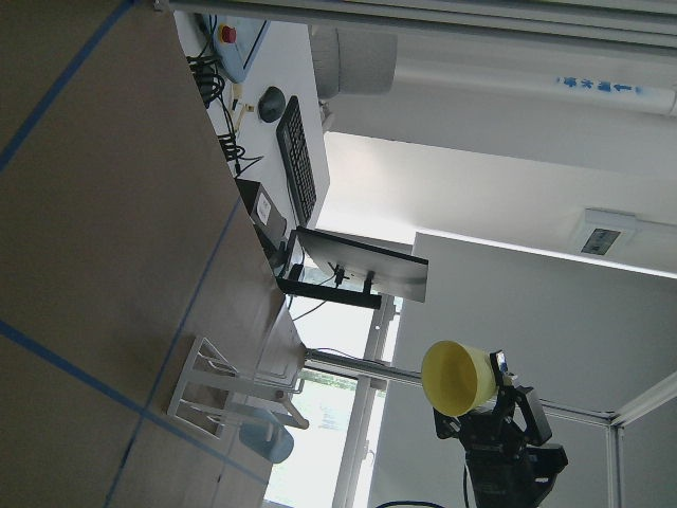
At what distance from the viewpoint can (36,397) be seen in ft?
1.64

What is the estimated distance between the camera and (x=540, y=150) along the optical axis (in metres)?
2.30

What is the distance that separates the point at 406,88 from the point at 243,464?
6.552 feet

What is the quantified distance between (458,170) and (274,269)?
4.800 feet

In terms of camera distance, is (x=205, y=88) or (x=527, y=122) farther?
(x=527, y=122)

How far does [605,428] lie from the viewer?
4.668 feet

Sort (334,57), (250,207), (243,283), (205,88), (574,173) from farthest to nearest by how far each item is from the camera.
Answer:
(574,173)
(334,57)
(250,207)
(243,283)
(205,88)

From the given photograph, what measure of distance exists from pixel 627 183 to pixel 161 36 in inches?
89.22

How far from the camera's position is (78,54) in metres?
0.47

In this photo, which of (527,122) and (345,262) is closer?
(345,262)

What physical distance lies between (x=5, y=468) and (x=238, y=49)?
2.539ft

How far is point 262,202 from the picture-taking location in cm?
110.1

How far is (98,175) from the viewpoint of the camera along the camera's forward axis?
0.53m

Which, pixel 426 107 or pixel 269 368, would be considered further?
pixel 426 107

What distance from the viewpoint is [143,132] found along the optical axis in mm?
591

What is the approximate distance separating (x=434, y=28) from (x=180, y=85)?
0.34 meters

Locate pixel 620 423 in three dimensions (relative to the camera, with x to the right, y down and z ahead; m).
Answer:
(0.793, 0.470, 1.381)

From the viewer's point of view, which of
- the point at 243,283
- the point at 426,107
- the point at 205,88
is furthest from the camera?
the point at 426,107

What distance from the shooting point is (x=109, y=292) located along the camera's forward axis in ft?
1.92

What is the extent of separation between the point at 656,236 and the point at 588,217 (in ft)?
1.19

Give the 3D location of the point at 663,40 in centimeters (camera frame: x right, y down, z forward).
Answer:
(29.5, -19.6, 44.3)

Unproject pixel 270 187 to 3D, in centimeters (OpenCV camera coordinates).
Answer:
(-18.3, -18.4, 131.3)

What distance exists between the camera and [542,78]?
7.574 ft
